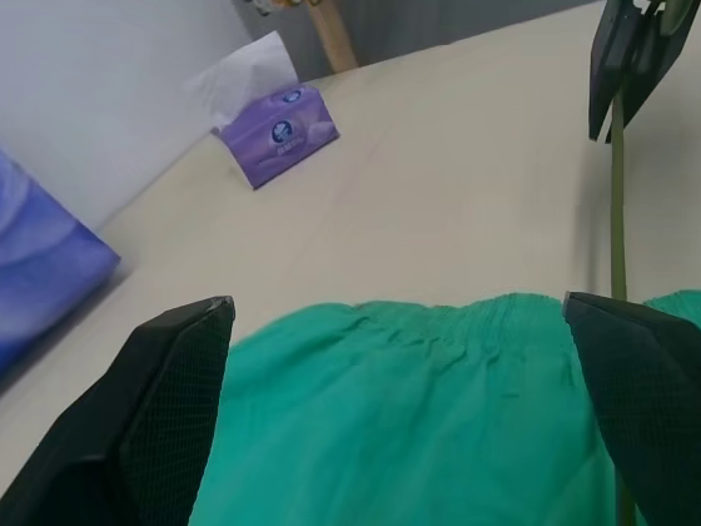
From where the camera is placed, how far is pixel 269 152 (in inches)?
20.81

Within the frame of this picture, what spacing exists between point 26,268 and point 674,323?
1.600 feet

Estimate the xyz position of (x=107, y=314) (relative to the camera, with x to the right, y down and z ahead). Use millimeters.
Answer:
(-228, 49, 461)

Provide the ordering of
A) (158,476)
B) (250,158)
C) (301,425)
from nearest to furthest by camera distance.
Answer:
1. (158,476)
2. (301,425)
3. (250,158)

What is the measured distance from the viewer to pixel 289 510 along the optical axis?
0.197m

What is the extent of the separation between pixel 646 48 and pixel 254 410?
0.248 meters

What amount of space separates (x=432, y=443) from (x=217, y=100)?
0.449 meters

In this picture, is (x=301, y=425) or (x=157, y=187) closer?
(x=301, y=425)

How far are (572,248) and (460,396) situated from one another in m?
0.124

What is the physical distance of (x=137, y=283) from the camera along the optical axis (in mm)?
486

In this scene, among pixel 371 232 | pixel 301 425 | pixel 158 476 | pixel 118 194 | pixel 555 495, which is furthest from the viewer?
pixel 118 194

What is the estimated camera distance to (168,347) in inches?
2.91

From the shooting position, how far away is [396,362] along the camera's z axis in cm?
24.2

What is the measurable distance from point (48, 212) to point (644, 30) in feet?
1.559

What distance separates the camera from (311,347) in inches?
10.58

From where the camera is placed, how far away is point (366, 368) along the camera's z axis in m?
0.244

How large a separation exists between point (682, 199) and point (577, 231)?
2.30 inches

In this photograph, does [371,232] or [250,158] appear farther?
[250,158]

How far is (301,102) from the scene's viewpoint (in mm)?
525

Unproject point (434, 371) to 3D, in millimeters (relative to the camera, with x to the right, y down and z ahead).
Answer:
(40, 51, 230)

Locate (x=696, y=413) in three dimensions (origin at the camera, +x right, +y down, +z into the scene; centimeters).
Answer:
(4.6, 2.0, 6.3)

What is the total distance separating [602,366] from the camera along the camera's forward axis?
8.7 centimetres

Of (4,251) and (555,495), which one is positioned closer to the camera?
(555,495)
